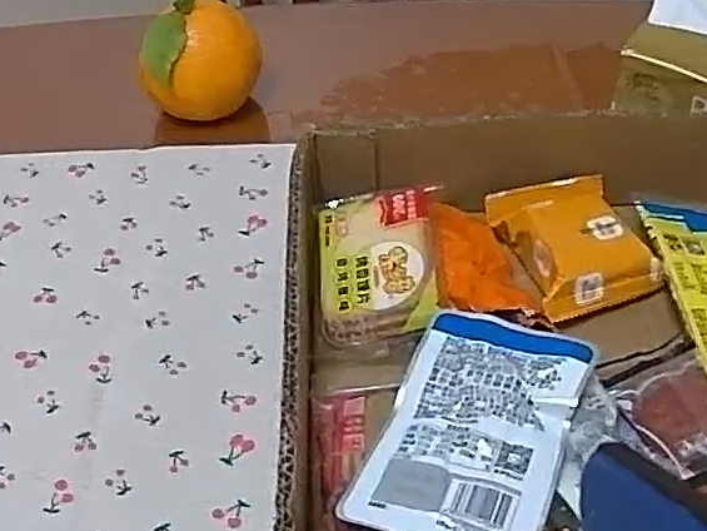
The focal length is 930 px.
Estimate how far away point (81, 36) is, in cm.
70.3
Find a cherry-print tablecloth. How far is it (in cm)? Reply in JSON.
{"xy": [65, 314], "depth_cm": 48.9}
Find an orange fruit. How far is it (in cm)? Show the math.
Location: (200, 56)
Opposite edges: (143, 33), (261, 69)
Size in pixels = √((261 − 143)² + (69 − 33)²) = 123 px
Real size ≈ 7.9 cm
Depth = focal length × real size ÷ size in pixels = 930 × 7.9 ÷ 123 = 59.7 cm
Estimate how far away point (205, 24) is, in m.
0.571
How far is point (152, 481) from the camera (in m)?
0.409
